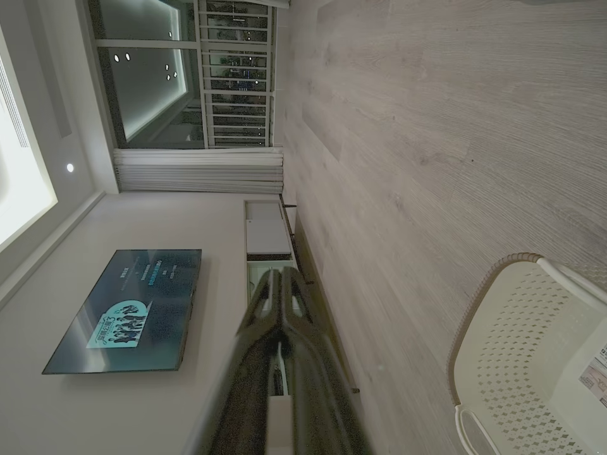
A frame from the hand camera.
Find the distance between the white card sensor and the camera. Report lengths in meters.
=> Can't see any white card sensor
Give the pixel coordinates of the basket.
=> (507, 354)
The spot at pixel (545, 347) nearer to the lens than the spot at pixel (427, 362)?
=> Yes
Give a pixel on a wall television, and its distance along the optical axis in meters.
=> (128, 309), 1.78 meters
